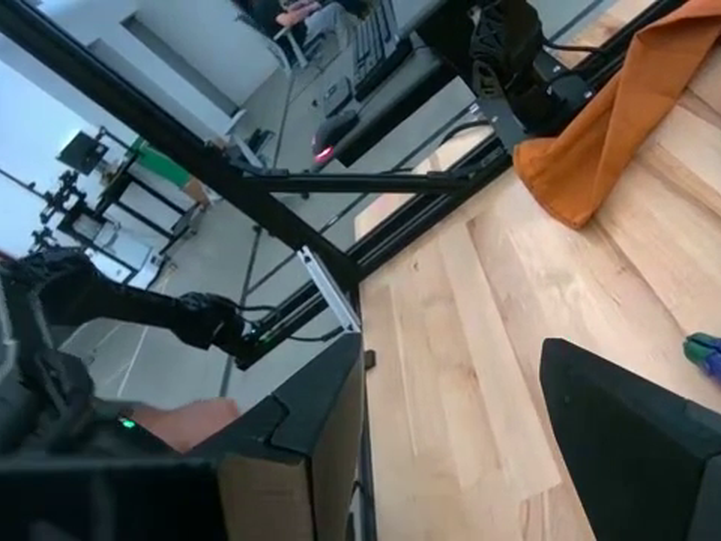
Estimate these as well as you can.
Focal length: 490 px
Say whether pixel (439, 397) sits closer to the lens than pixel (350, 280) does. Yes
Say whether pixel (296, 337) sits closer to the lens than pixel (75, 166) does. Yes
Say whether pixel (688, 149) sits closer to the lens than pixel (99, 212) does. Yes
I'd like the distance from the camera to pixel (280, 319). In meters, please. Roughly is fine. 0.86
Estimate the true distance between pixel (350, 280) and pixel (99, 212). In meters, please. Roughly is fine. 5.28
